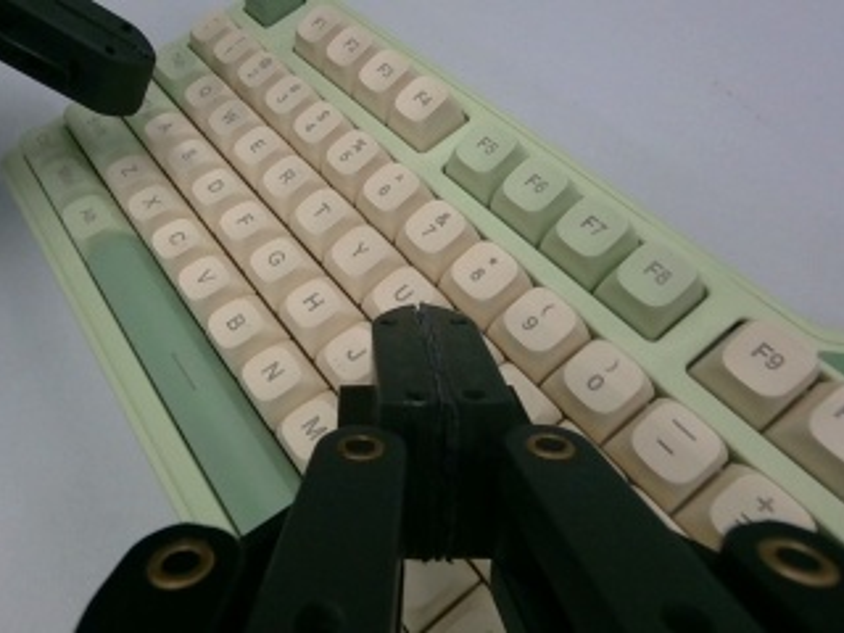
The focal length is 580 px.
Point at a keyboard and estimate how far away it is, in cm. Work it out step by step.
Location: (317, 191)
Endpoints: (40, 241), (806, 323)
Apparent size = sqrt((806 - 40)^2 + (323 - 241)^2) = 770 px
Actual size ≈ 21.9 cm
Distance from the camera = focal length * actual size / apparent size = 580 * 21.9 / 770 = 16.5 cm
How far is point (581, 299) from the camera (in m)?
0.14
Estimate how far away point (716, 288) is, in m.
0.14
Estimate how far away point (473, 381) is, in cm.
7.8
